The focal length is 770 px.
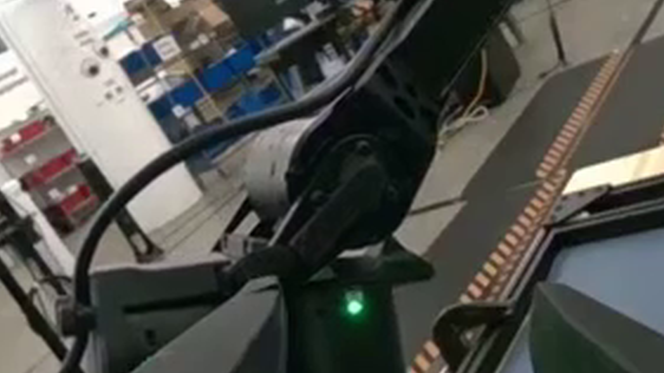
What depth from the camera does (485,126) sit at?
3.793 metres

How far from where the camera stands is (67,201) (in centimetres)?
462.4

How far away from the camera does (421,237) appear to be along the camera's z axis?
10.009 feet

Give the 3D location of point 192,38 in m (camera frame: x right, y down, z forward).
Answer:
(-0.899, -0.954, 4.947)

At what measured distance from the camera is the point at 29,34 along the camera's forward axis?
4568 mm

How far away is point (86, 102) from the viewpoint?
473.5 cm

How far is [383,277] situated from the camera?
1.042 feet

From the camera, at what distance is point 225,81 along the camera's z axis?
187.43 inches

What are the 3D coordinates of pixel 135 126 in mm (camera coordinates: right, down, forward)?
(-1247, -384, 4888)

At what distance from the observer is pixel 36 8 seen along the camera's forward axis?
15.062 feet

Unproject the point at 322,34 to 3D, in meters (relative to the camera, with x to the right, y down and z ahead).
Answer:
(-0.054, -0.883, 4.431)

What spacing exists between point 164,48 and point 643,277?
15.033 ft

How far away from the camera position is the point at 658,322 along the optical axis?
24.56 inches
